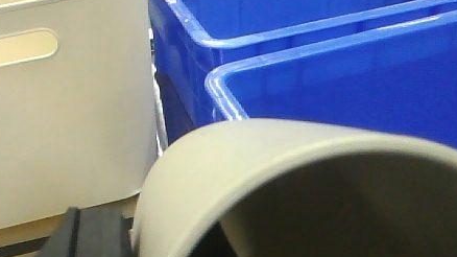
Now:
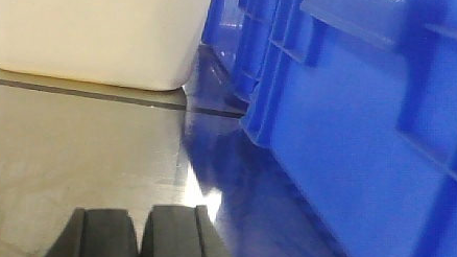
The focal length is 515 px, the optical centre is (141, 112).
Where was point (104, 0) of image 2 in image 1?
[51, 155]
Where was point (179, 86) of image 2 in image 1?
hidden
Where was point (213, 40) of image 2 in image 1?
[167, 73]
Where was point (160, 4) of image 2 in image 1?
[106, 139]
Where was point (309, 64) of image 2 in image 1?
hidden
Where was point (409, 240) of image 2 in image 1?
out of view
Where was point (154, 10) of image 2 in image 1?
[103, 145]
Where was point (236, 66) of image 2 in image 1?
hidden
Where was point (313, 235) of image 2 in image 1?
out of view
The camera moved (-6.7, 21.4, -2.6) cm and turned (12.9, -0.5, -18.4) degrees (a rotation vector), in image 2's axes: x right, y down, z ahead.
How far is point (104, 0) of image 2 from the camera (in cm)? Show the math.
In image 1: (51, 155)
Lens distortion: small
With the camera's turn undone = (51, 155) rotated by (-12.9, 0.5, 18.4) degrees = (24, 242)
Shift in y = 242 - 0 = 242 px
Pixels from centre = 242 - 112 = 130 px
Depth = (focal length × move down - pixels from centre × move ahead) / shift = (515 × 21.4 - 130 × (-2.6)) / 242 = (11021 - (-338)) / 242 = 11359 / 242 = 46.9 cm
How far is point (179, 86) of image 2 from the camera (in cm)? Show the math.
In image 1: hidden, so can't triangulate
Depth ≈ 53.1 cm
